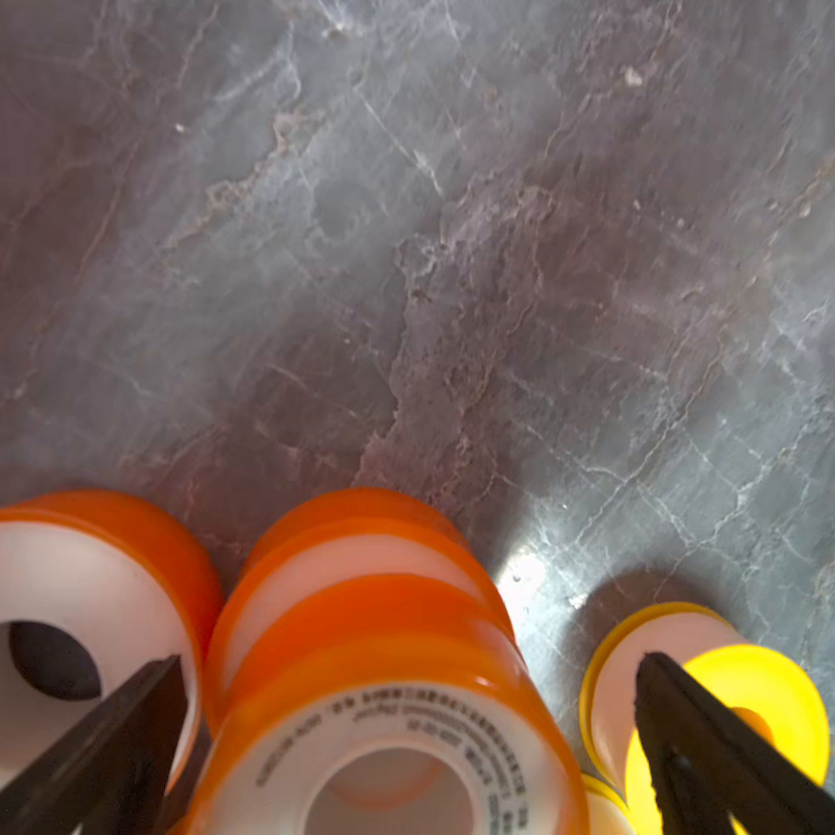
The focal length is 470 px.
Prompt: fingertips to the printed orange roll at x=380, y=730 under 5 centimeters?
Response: yep

